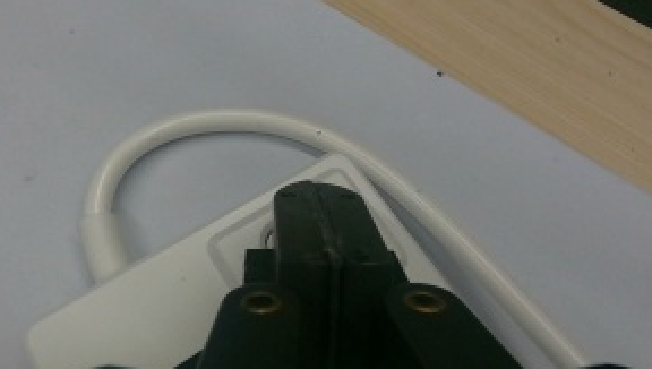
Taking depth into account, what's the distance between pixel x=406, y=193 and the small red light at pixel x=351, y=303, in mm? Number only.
not found
Give the pixel coordinates of any strip.
x=127, y=311
If you measured straight from pixel x=290, y=365 to pixel x=213, y=103 with a ruler, what would you get, in mm? Number only.
109
Report the depth value at pixel x=82, y=304. In mm, please. Number only.
97
